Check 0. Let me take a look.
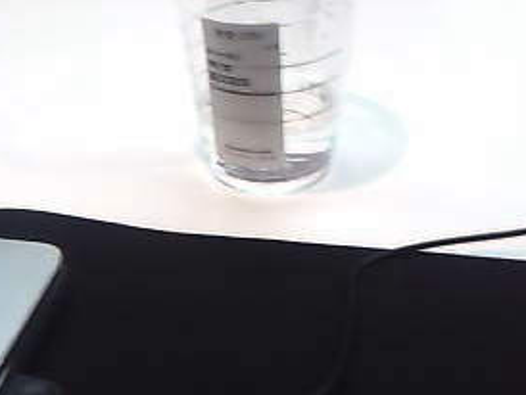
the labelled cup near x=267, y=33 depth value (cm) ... 34.0
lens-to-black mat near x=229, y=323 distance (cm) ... 31.2
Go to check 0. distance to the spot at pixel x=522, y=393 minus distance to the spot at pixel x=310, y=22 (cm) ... -5.6
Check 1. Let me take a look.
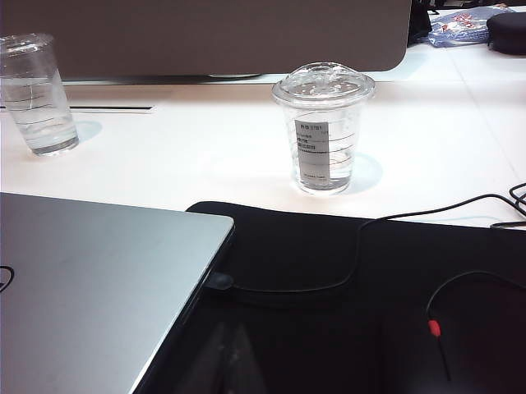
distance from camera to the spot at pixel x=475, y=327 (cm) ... 23.7
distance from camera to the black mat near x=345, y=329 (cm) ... 24.4
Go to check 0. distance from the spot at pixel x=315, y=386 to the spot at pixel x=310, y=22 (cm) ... 14.0
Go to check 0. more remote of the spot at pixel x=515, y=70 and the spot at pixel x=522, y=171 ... spot at pixel x=515, y=70
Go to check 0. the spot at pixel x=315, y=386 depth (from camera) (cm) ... 28.7
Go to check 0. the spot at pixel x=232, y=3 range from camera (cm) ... 33.4
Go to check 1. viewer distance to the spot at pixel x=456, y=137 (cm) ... 47.5
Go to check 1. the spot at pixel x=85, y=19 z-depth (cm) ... 68.8
